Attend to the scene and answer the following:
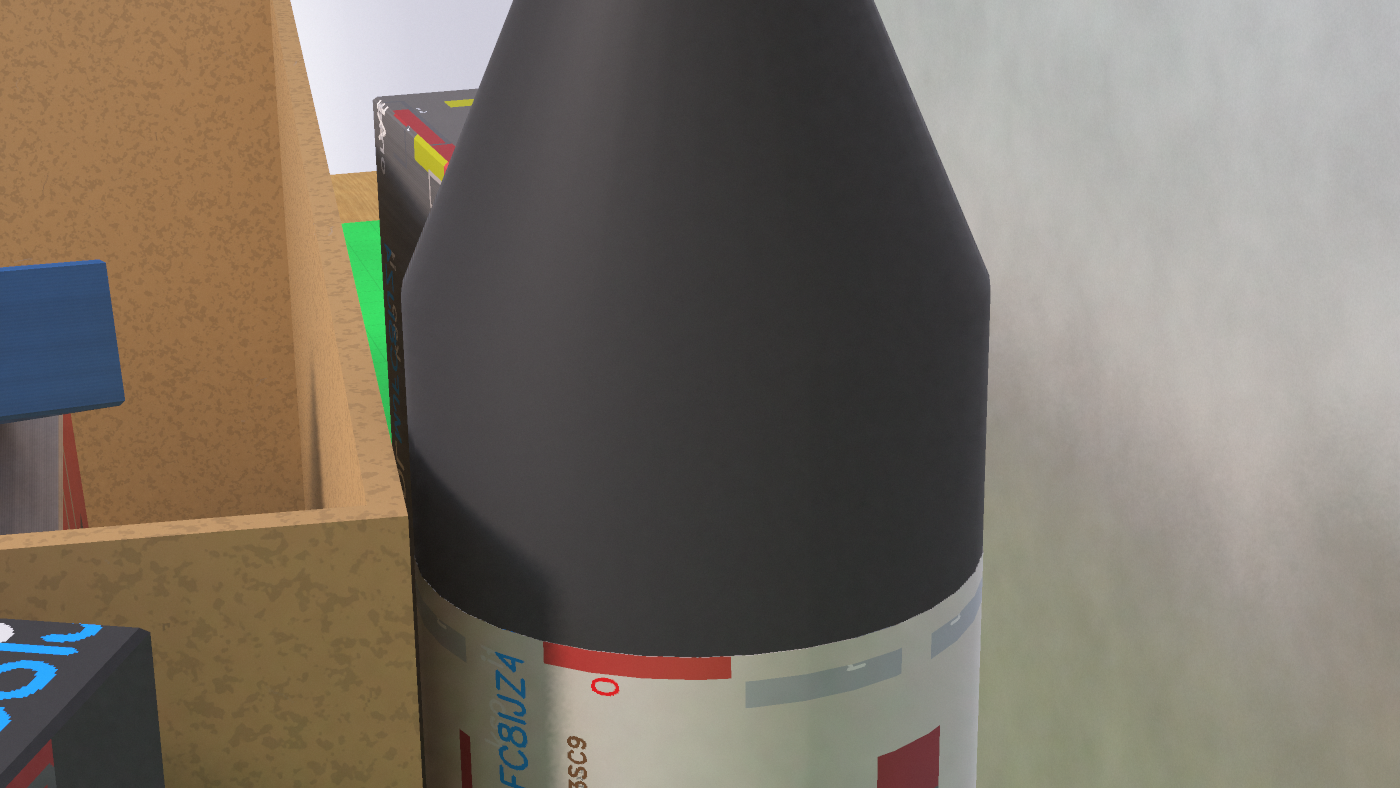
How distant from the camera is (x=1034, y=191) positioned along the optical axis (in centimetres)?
86.1

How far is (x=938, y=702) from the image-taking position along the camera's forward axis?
304 mm

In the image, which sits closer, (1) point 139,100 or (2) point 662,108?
(2) point 662,108

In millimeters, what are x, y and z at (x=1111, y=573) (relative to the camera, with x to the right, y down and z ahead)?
(144, 63, 836)

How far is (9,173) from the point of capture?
64.5 cm

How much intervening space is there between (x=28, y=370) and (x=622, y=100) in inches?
7.62

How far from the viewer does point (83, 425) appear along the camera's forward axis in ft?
2.201

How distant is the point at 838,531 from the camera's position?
0.284 m

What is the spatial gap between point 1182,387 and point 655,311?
52.3 cm

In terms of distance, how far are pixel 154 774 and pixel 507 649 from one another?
0.058 metres

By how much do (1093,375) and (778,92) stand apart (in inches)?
22.44

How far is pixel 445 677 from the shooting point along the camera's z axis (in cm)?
30.6

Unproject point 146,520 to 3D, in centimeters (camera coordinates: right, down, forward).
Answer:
(-15.8, 3.6, 68.4)

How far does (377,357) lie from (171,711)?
60.3 centimetres

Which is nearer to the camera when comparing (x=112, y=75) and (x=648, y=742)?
(x=648, y=742)

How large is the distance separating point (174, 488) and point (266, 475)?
0.086ft

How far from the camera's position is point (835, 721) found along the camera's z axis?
0.959ft

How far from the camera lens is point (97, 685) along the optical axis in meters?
0.232

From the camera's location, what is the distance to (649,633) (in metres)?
0.285

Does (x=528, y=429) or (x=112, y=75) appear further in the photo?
(x=112, y=75)

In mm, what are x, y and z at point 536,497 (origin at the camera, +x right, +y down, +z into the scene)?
(-19, 12, 284)
